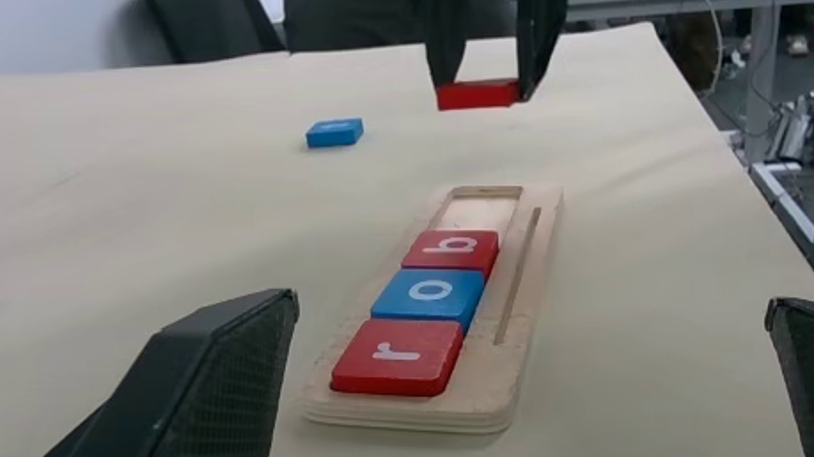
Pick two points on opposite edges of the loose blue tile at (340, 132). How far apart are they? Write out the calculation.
Physical size ≈ 3.5 cm
Endpoints: (305, 135), (361, 131)
Size in the image = √((361 − 305)² + (135 − 131)²) = 56 px
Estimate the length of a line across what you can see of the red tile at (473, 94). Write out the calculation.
Physical size ≈ 3.9 cm
Endpoints: (436, 97), (518, 92)
Size in the image = √((518 − 436)² + (97 − 92)²) = 82 px
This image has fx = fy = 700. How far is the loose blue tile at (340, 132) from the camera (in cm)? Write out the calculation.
Distance = focal length × physical size / size in the image = 700 × 3.5 / 56 = 43.8 cm
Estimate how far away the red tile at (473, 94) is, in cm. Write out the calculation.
Distance = focal length × physical size / size in the image = 700 × 3.9 / 82 = 33.3 cm
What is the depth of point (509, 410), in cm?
17.7
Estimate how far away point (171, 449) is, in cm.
6.3
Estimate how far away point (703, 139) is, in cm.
38.2
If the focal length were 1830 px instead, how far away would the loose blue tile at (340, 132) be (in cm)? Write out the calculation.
Distance = focal length × physical size / size in the image = 1830 × 3.5 / 56 = 114.4 cm
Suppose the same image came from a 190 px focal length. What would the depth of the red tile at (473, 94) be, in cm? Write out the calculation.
Distance = focal length × physical size / size in the image = 190 × 3.9 / 82 = 9.0 cm
